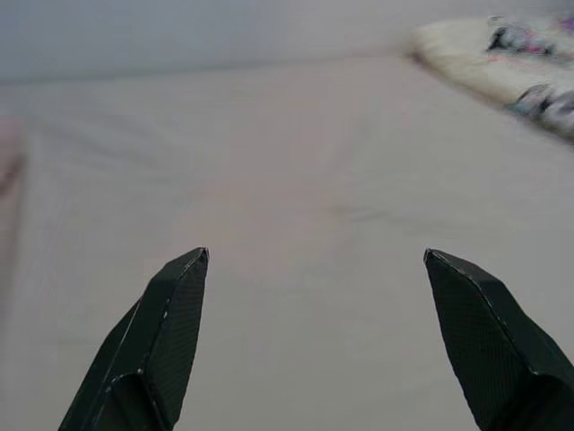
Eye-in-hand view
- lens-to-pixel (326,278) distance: 0.379 m
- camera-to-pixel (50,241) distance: 0.411 m
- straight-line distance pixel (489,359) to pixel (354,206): 0.410 m
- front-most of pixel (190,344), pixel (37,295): pixel (190,344)
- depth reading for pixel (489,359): 0.076 m
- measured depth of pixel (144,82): 0.823 m
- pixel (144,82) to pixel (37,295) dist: 0.610 m
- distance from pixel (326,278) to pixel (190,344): 0.299 m
